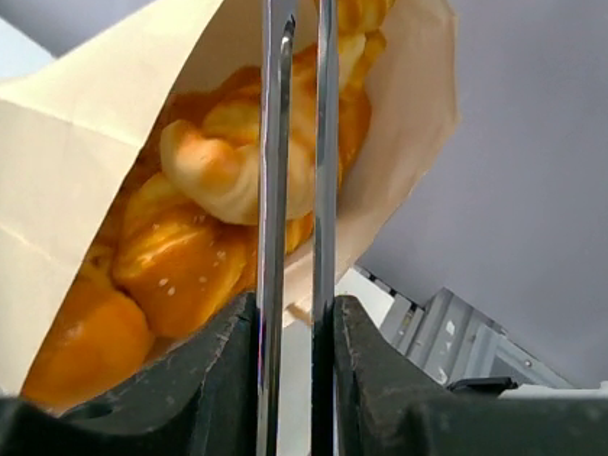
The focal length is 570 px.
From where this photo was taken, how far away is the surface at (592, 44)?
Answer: The surface at (592, 44) sits about 19.7 in away.
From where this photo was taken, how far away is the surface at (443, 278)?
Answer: The surface at (443, 278) sits about 26.7 in away.
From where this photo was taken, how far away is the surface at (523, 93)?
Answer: The surface at (523, 93) sits about 21.3 in away.
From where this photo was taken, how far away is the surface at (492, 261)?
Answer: The surface at (492, 261) sits about 25.1 in away.
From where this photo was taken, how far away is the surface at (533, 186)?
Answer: The surface at (533, 186) sits about 22.8 in away.
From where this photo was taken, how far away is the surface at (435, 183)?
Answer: The surface at (435, 183) sits about 24.6 in away.
